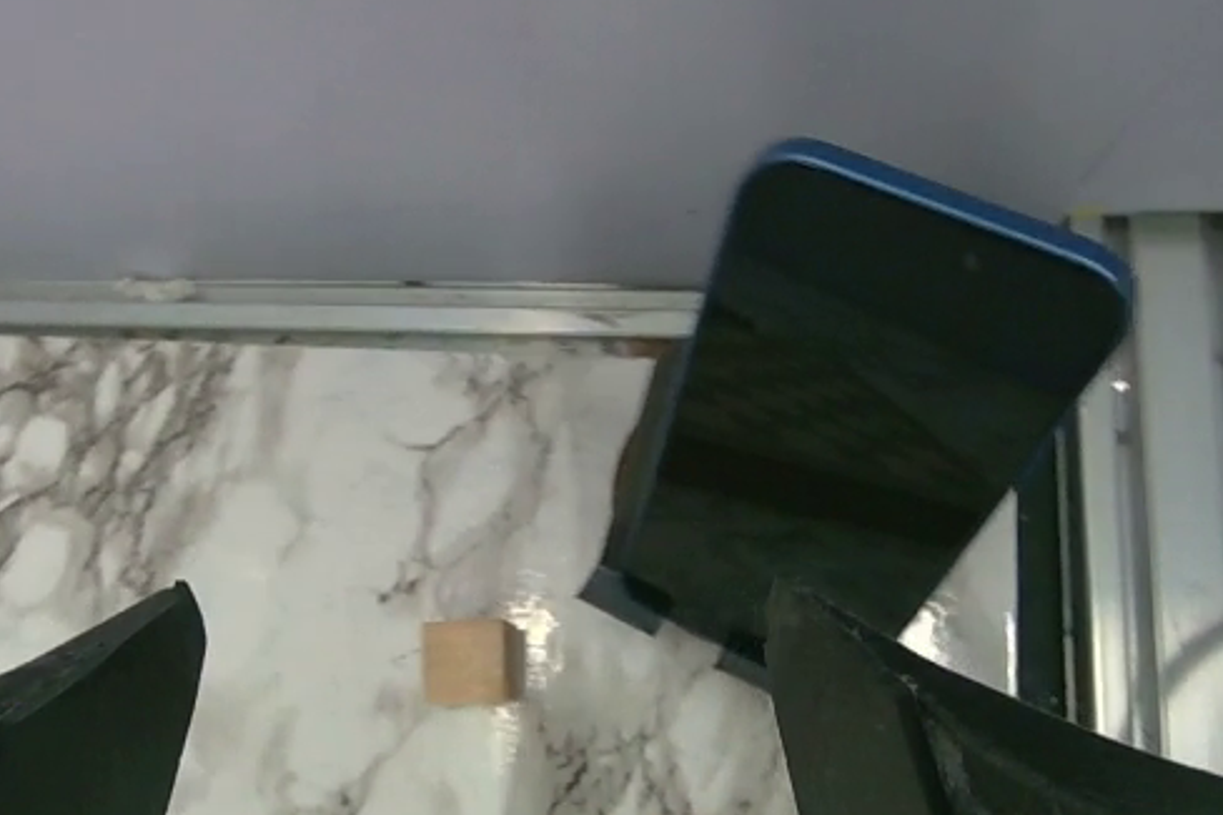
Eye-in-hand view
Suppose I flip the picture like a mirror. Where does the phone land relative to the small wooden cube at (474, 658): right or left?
Left
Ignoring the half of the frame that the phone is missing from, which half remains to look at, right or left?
Right
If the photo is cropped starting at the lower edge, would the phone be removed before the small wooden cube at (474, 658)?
No
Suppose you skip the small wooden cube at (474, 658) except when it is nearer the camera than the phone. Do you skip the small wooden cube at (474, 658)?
Yes
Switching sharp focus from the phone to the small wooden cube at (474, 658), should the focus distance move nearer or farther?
Farther
